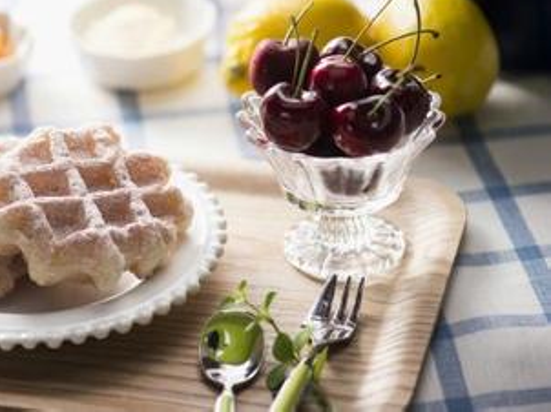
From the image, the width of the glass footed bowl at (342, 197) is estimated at 11.1 centimeters.
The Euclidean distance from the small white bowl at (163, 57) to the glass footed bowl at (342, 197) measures 26.7 centimeters.
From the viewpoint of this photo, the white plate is 105.5 centimeters away.
